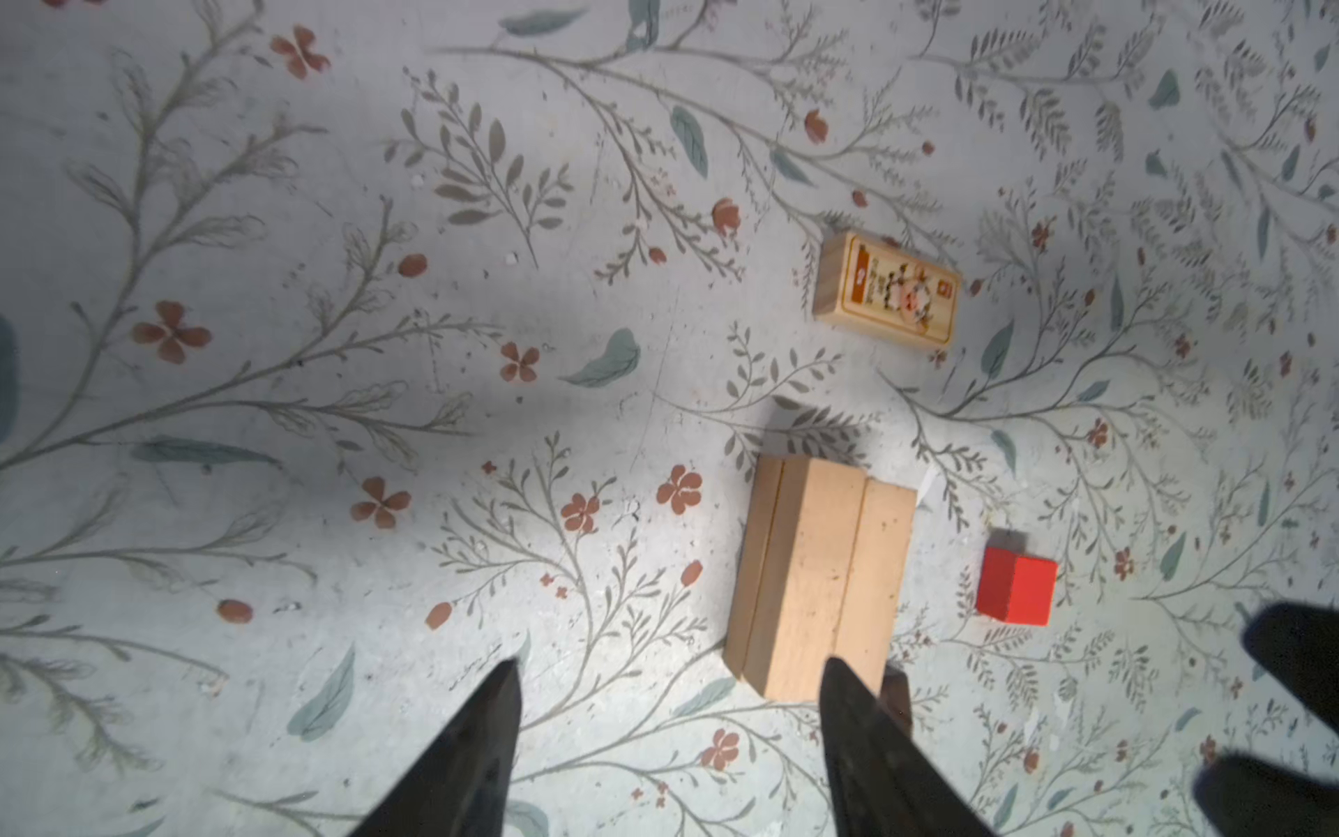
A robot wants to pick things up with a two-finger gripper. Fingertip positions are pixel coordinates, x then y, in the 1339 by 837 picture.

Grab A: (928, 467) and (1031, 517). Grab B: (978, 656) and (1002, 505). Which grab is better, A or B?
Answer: B

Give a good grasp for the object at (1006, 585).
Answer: [[956, 594], [1048, 535]]

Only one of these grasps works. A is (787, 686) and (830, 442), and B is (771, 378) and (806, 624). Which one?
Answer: A

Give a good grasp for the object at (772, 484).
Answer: [[734, 453], [898, 477]]

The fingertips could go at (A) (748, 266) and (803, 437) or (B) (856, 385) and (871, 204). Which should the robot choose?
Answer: B

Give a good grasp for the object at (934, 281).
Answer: [[870, 367], [890, 232]]

